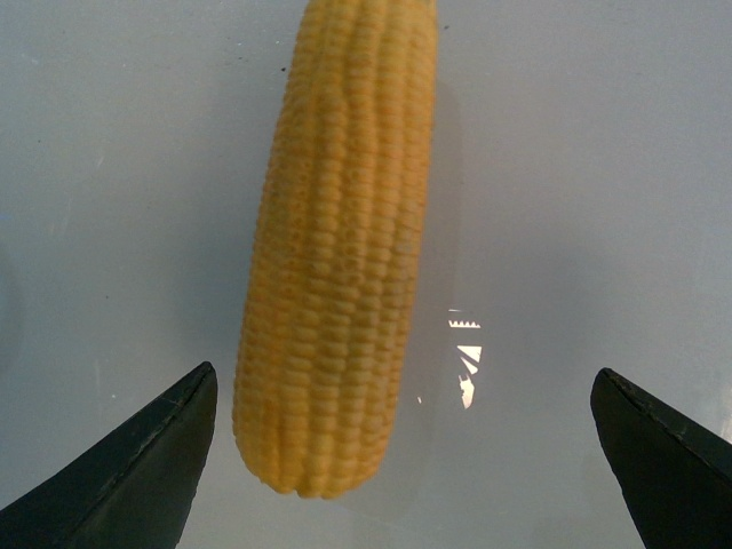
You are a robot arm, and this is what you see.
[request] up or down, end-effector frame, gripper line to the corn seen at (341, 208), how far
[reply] up by 27 mm
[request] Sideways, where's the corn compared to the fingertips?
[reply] left by 14 mm
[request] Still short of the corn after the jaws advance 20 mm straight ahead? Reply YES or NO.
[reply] YES
